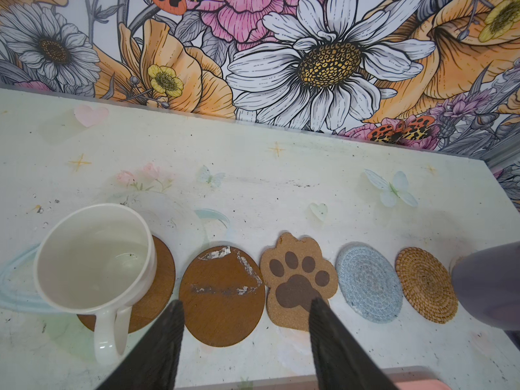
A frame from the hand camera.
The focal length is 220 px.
### Can you tell which is nearer the fingertips, the tan woven coaster near (427, 284) or the paw coaster near (298, 279)?
Nearer: the paw coaster

### How far is it from the fingertips to the lavender mug near (498, 286) in cm?
That's about 31.3 cm.

### Am I, at my fingertips, closer than 10 cm to the bare brown disc near (221, 296)?
no

### Q: lateral offset of the grey-blue woven coaster near (369, 284) from the end effector's fingertips. (Unit: cm)
Roughly 18.1 cm right.

### distance camera the grey-blue woven coaster near (369, 284)
(Unit: cm)
Roughly 32.8 cm from the viewpoint.

